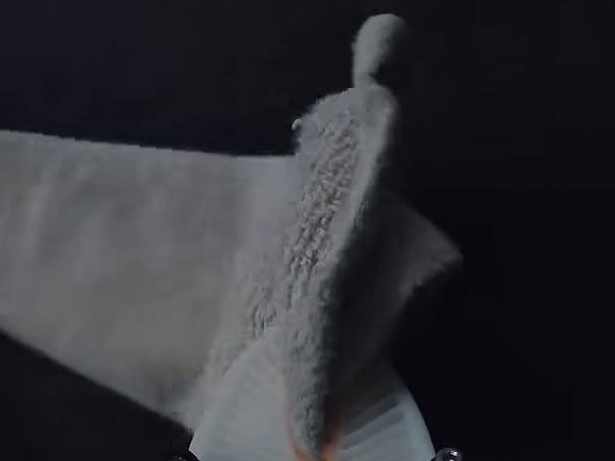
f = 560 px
the spot at (559,156) observed depth (mm)	195
the spot at (559,156) ↔ the spot at (454,333) distance (mm)	81
which farther the spot at (611,338) or the spot at (512,205)	spot at (512,205)
the spot at (603,296) camera distance (mm)	174
point-to-point distance the spot at (504,315)–the spot at (611,338) (mm)	44
true distance the spot at (603,296) to the spot at (512,205) (mm)	50
